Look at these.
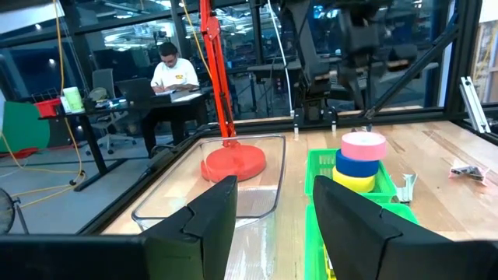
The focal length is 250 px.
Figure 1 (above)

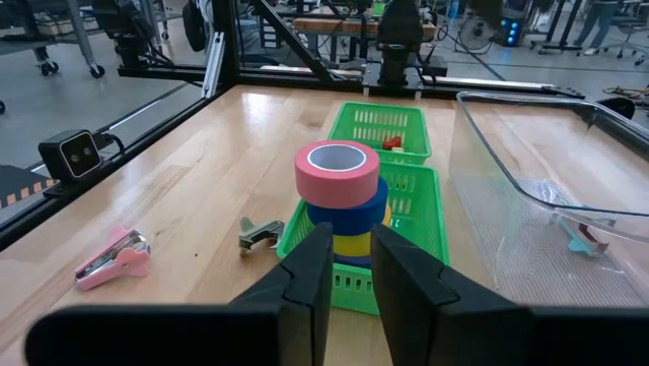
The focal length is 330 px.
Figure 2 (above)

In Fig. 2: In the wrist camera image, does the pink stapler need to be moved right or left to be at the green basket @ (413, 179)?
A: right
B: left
A

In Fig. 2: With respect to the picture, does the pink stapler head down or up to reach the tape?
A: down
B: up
B

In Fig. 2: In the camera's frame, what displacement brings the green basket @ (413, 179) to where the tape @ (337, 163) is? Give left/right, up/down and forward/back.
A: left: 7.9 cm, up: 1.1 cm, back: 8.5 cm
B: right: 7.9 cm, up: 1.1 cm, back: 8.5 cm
A

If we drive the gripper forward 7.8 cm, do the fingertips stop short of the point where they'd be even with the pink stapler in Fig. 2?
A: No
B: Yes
B

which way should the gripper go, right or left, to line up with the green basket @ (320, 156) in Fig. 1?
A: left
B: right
B

